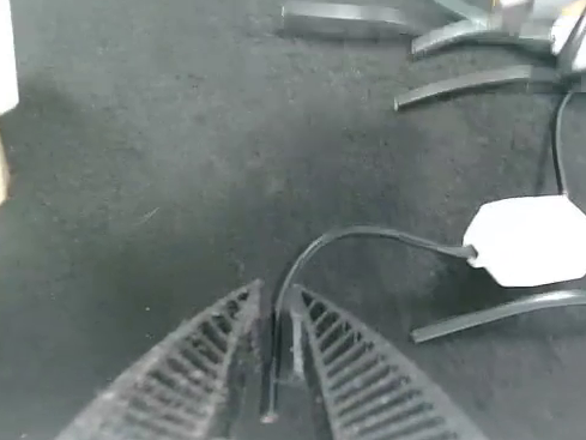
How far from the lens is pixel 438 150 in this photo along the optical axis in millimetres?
222

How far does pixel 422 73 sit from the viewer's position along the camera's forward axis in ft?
0.76

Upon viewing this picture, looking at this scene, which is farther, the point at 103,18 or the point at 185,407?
the point at 103,18

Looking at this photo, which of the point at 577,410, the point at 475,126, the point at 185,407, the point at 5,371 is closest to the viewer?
the point at 185,407

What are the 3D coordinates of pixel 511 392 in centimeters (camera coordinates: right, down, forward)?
(8.2, 6.5, 20.2)

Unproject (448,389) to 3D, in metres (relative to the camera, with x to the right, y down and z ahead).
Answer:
(0.057, 0.061, 0.196)

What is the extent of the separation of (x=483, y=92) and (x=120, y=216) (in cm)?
16.0

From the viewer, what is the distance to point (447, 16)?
0.795 feet

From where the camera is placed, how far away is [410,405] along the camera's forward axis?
8.9 cm

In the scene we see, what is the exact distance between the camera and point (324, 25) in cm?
22.5

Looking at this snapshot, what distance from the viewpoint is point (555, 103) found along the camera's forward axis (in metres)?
0.24

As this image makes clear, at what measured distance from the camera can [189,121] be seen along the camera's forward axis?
19.9 cm

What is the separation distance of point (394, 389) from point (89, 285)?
11.7 cm

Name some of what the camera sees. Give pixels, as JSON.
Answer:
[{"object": "cord", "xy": [346, 233]}]

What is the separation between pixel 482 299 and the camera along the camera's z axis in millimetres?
209

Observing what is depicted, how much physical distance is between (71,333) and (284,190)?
0.09 m

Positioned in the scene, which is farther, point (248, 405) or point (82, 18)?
point (82, 18)

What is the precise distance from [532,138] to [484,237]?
0.204 ft
